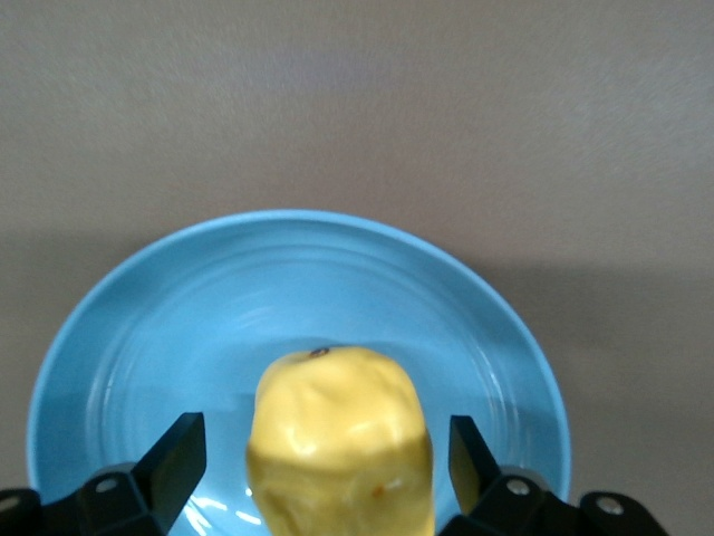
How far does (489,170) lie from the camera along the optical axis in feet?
0.533

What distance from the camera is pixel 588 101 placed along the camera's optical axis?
15.7 centimetres

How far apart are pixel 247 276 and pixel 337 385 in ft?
0.198

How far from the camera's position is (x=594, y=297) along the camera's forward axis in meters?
0.171

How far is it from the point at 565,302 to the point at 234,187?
0.137 metres

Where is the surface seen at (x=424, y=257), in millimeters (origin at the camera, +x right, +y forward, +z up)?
(23, 155, 4)

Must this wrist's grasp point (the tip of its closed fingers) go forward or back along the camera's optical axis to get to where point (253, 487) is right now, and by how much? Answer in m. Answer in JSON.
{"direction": "back", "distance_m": 0.033}

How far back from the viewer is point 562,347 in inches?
6.89

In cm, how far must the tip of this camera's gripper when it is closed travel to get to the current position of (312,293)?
5.1

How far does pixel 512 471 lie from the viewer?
0.116m

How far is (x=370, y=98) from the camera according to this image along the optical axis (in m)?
0.159

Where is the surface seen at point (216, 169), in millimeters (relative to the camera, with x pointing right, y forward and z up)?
(-54, 164, 38)

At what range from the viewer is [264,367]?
17.3cm

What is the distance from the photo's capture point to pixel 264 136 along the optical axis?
162 mm

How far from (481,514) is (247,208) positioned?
0.417 feet

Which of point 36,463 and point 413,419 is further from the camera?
point 36,463

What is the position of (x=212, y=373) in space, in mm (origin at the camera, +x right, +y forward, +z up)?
(-59, 174, -42)

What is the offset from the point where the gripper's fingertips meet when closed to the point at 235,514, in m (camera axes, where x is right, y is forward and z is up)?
(-0.043, 0.022, -0.046)

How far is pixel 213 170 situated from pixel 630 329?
6.96 inches

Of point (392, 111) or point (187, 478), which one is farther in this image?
point (392, 111)

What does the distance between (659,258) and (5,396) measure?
27.6cm

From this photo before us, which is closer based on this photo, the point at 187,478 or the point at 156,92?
the point at 187,478

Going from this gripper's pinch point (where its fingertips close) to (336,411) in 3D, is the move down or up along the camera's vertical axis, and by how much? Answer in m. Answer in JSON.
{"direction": "up", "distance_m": 0.019}

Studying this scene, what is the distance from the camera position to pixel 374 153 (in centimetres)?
16.2

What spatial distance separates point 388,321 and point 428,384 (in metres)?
0.030
